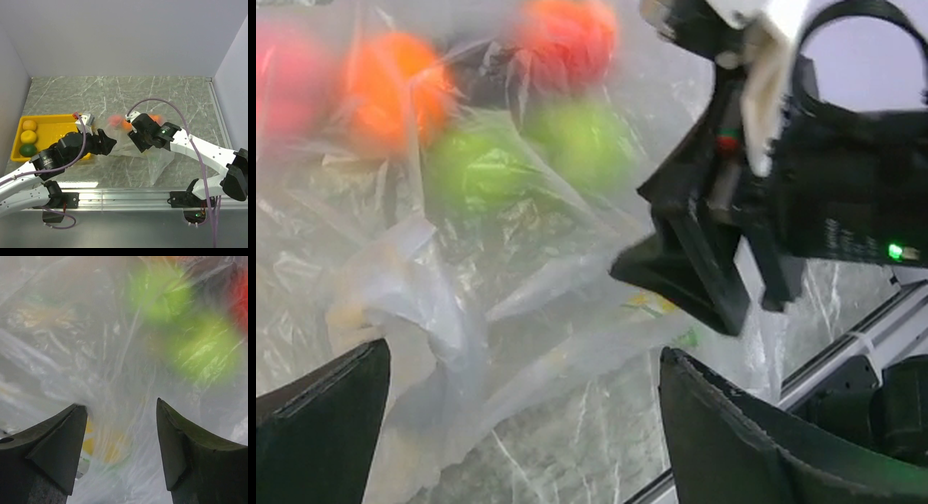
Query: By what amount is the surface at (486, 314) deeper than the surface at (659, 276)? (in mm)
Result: 113
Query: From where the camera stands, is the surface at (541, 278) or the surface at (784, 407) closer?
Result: surface at (541, 278)
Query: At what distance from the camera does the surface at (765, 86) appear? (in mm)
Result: 189
